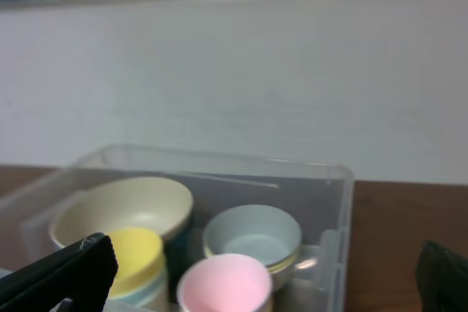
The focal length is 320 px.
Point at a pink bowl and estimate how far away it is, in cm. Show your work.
Location: (226, 285)
Edges: (178, 288), (271, 288)
Apparent span = 271 - 178 = 93 px
Physical span ≈ 7.5 cm
Depth = focal length · physical span / apparent span = 320 · 7.5 / 93 = 25.8 cm
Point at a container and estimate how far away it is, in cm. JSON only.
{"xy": [1, 237], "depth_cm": 34.2}
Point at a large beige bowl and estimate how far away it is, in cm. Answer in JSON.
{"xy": [143, 202], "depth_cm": 46.2}
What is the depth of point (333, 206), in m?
0.422
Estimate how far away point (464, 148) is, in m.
0.562
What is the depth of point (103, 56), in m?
0.643
